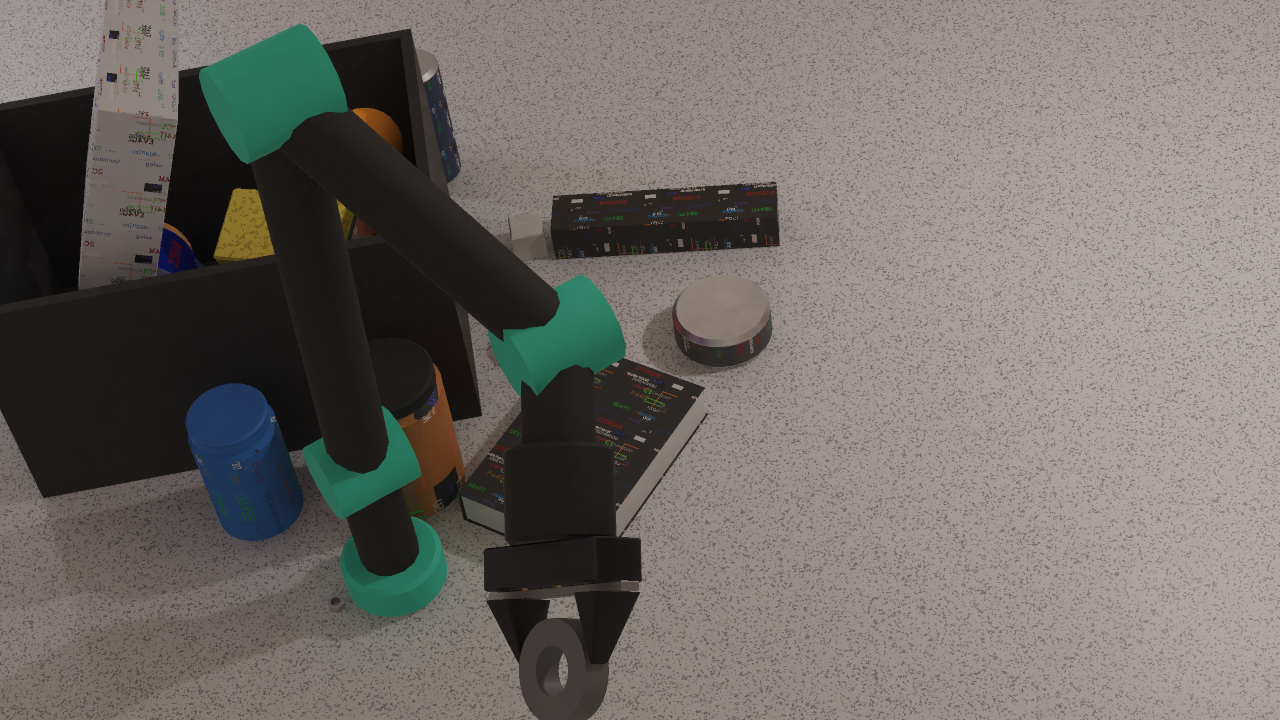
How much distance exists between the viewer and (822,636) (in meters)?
1.705

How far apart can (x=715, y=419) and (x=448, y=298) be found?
0.826 feet

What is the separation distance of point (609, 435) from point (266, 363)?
28.7 cm

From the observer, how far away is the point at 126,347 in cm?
177.4

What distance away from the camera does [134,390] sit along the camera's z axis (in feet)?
5.941

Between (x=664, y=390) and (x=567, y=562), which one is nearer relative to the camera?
(x=567, y=562)

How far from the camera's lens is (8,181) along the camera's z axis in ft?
6.340

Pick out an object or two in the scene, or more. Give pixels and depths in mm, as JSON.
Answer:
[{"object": "can", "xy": [722, 321], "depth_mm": 1893}]

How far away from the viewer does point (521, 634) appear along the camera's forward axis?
142.8 cm

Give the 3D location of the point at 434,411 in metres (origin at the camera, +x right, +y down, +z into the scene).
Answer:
(-0.163, 0.041, 1.754)

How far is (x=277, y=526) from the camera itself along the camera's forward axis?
5.965 ft

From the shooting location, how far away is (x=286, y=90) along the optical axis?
4.319 ft

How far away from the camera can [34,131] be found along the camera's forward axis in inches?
75.55

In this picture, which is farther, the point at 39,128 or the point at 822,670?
the point at 39,128

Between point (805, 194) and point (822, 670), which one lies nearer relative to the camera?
point (822, 670)

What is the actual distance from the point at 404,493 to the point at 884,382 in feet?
1.362

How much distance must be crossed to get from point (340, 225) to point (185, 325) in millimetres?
368

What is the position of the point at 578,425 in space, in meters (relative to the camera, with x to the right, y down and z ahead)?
(-0.039, 0.042, 1.409)
